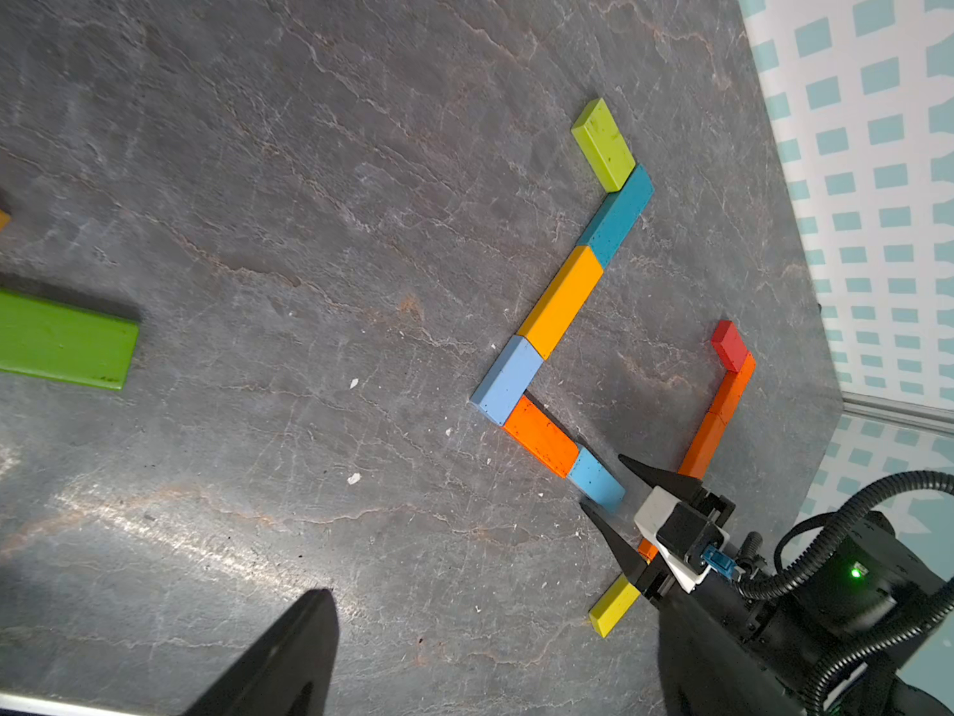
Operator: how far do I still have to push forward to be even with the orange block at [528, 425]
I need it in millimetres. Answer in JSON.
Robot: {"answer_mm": 226}
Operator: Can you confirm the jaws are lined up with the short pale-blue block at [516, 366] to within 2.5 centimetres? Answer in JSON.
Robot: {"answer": false}
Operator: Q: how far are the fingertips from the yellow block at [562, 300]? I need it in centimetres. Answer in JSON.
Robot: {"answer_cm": 27.2}
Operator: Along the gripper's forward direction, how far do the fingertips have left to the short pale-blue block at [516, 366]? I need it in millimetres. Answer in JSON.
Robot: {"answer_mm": 229}
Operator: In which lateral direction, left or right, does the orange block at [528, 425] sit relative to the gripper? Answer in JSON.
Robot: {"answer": "right"}
